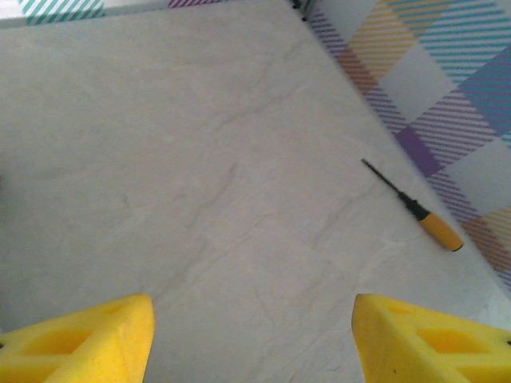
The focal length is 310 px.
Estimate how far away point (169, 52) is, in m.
0.39
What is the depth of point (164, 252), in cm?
29.4
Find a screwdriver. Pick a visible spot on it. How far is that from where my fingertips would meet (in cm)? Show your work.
Where the fingertips would meet: pixel (253, 311), depth ≈ 9.3 cm
Screwdriver: pixel (432, 223), depth ≈ 39.1 cm
Ahead = object depth - fingertip depth = 39.1 - 9.3 = 29.8 cm
Right of the fingertips ≈ 22.7 cm
Down from the fingertips ≈ 0.4 cm
Straight-line distance = sqrt(ahead^2 + right^2 + down^2) = sqrt(29.8^2 + 22.7^2 + 0.4^2) = 37.5 cm
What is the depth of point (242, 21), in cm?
45.7
